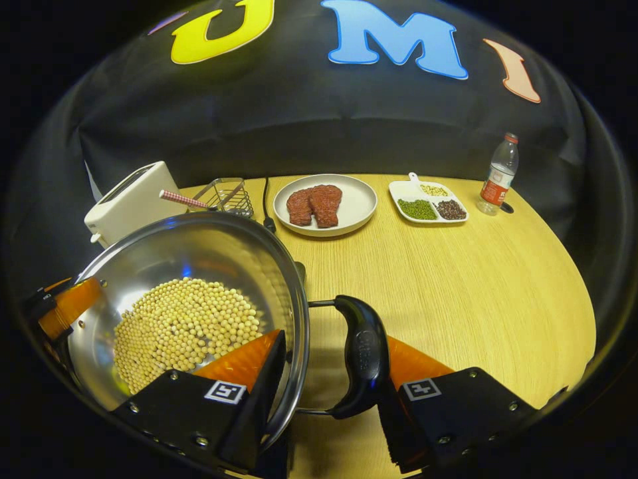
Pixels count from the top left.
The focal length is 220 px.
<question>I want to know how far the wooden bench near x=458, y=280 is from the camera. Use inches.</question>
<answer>Somewhere near 10.2 inches.</answer>
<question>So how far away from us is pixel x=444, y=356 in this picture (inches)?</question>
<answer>It's 7.1 inches away.</answer>
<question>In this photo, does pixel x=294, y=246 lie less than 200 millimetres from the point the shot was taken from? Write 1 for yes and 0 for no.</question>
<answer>0</answer>
